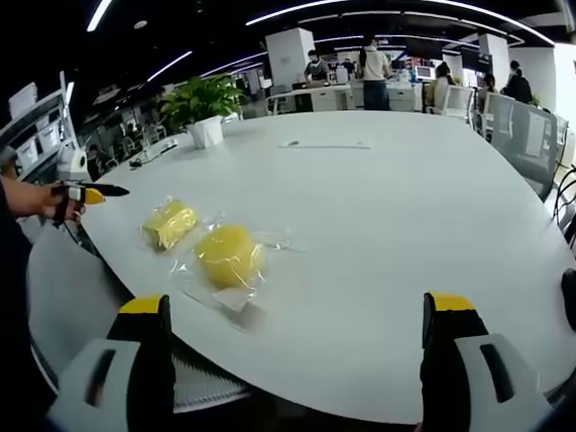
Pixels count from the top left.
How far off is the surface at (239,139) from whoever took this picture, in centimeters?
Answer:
about 88 centimeters
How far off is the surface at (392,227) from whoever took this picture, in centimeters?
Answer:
about 28 centimeters
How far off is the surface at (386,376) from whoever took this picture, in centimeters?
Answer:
about 13 centimeters
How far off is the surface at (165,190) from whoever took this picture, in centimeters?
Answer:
about 56 centimeters
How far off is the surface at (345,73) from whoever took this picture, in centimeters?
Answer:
about 411 centimeters
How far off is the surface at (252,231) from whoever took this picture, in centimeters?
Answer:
about 33 centimeters
